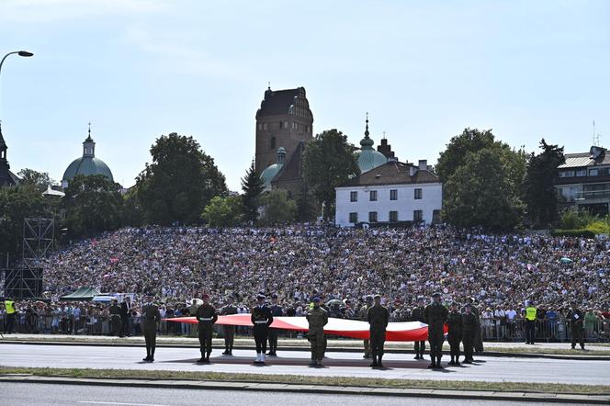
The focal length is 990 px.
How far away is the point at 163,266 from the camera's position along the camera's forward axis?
76375 millimetres

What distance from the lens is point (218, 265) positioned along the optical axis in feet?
243

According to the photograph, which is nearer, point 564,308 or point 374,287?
point 564,308

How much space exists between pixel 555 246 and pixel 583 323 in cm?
2888

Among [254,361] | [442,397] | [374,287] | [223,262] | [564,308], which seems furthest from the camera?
[223,262]

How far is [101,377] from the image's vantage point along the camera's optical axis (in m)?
21.4

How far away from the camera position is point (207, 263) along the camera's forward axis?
7519cm

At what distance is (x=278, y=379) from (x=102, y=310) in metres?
30.3

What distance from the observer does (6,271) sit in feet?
204

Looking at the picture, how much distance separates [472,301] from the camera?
29.0 meters

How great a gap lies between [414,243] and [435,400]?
54.0 m

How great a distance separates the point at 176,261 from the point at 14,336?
107 ft

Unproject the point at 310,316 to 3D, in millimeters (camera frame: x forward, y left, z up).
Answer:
(27000, -138, -3100)

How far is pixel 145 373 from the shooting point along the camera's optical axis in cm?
2197

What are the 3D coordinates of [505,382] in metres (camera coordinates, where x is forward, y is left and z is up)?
(20.19, -4.10, -3.67)

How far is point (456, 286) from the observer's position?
5978 centimetres

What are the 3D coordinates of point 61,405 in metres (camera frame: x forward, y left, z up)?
(17.05, 4.21, -3.49)

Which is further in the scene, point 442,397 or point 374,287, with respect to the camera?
point 374,287

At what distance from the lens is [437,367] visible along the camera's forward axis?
25594 mm

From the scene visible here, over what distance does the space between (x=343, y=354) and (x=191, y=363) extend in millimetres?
7490

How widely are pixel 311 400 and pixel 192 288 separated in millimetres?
51973

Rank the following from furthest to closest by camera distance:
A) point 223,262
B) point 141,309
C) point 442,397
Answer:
point 223,262, point 141,309, point 442,397

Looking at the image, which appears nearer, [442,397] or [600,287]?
[442,397]
